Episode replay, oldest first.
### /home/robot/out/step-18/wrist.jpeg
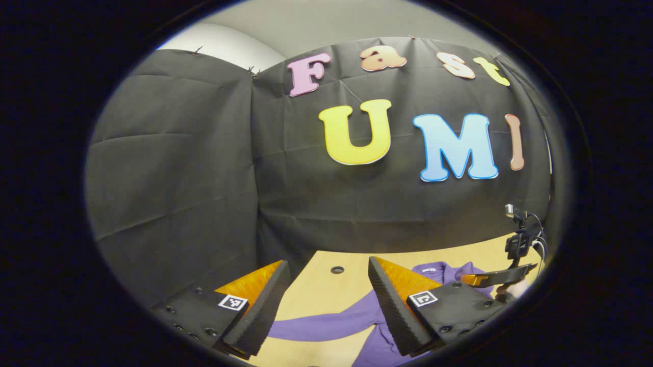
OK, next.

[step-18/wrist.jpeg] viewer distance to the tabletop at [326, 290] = 474 millimeters
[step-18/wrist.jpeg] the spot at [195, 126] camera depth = 585 millimeters
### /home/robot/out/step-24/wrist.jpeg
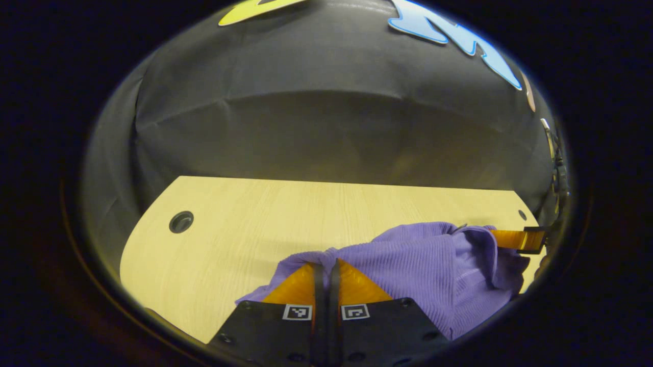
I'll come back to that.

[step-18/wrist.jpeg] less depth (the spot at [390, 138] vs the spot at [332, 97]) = the spot at [390, 138]
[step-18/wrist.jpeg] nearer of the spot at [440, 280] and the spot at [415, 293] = the spot at [415, 293]
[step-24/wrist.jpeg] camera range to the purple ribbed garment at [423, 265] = 126 millimeters
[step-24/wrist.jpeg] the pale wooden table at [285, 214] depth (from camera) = 241 millimeters
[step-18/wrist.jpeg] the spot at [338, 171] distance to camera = 771 millimeters
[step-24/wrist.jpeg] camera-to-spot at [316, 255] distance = 136 millimeters
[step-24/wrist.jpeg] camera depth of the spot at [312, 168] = 313 millimeters
